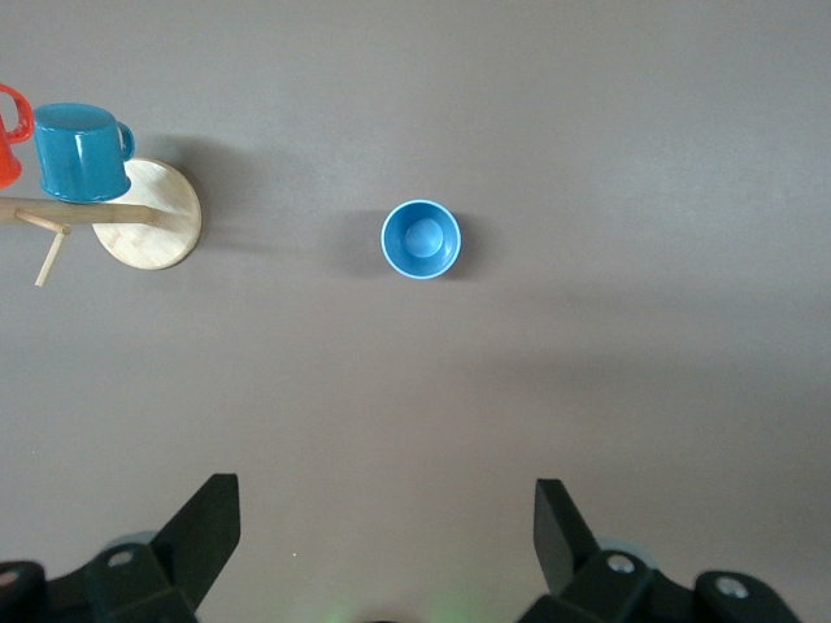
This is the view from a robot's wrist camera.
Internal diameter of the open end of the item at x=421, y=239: 3.0 inches
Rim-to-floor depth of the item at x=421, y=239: 2.3 inches
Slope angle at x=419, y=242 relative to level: 2 deg
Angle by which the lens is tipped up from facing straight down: 10 deg
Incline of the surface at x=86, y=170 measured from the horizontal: 51 deg
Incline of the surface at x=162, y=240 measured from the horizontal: 1 deg
